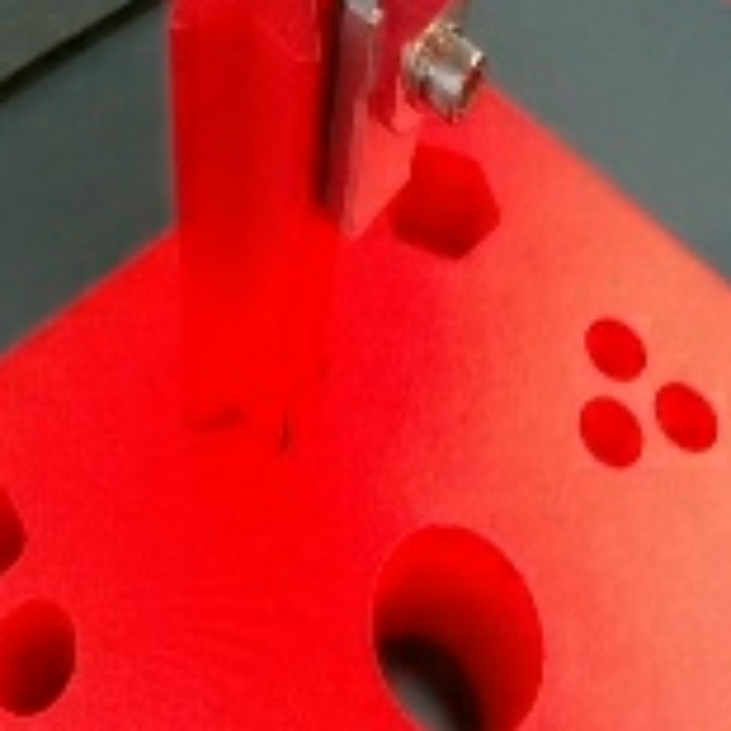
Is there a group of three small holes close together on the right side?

Yes, three small holes sit close together on the right.

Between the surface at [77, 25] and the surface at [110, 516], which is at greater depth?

The surface at [77, 25]

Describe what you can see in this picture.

A bright red board with holes of different shapes and sizes fills most of the view, with a red upright piece near the top. Beside the upright is a metal bracket with a shiny screw or bolt. The surface behind the board is dark grey.

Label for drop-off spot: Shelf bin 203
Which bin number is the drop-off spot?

Bin 203

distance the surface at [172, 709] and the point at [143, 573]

About 2.3 cm

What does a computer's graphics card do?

It processes images and video so they can be shown on a screen.

